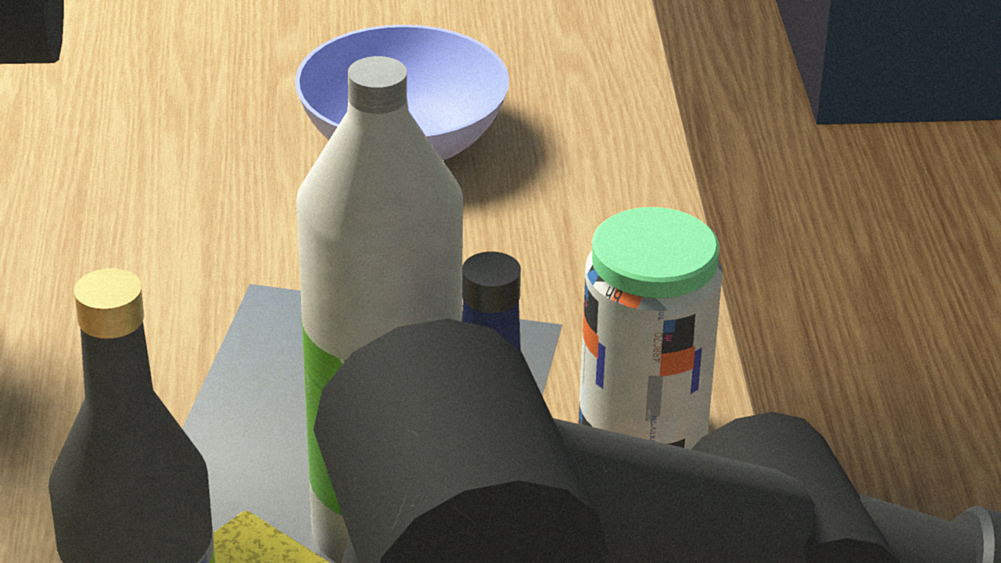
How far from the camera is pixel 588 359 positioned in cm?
136.6

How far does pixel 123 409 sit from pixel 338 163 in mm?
194

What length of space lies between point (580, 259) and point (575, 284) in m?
0.03

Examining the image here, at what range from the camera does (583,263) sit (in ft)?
5.15

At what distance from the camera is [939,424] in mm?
2909

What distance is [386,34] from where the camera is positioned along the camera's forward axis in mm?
1715

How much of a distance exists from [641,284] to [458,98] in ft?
1.43

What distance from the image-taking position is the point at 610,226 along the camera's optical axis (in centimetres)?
134.5

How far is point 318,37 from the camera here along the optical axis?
1803mm

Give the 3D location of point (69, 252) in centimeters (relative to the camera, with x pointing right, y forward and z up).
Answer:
(-29.3, 157.0, 1.9)

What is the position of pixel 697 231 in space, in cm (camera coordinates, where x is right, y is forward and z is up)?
(11.4, 134.2, 2.9)

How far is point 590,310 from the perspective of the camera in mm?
1346

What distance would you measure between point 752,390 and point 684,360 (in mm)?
1632

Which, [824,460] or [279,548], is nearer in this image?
[824,460]

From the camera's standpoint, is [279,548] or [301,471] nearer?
[279,548]

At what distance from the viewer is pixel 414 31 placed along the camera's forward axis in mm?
1715

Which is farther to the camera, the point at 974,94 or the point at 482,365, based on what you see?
the point at 974,94
